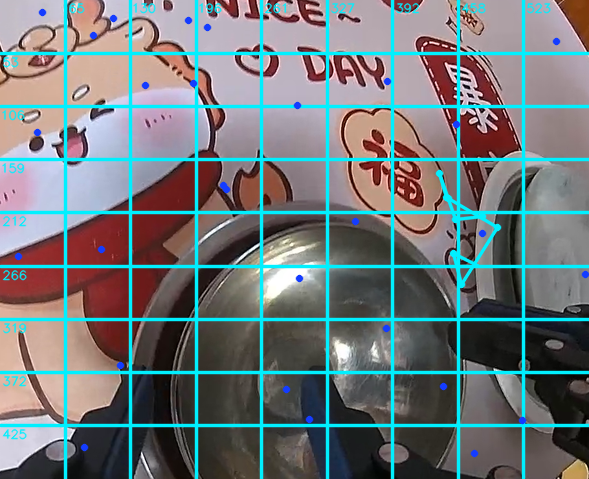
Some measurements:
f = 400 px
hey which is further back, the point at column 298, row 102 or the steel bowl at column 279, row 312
the point at column 298, row 102
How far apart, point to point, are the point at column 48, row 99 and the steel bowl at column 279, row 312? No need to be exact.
approx. 18 cm
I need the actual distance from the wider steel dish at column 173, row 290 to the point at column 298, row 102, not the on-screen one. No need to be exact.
approx. 16 cm
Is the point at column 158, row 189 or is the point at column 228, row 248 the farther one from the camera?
the point at column 158, row 189
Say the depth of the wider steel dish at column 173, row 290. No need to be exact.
approx. 14 cm
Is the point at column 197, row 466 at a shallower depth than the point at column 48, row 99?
yes
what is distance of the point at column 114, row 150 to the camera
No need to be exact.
approx. 20 cm
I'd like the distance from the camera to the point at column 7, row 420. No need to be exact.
approx. 14 cm
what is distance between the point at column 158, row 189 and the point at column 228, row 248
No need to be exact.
approx. 8 cm
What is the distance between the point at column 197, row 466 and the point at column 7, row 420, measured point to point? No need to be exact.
approx. 11 cm
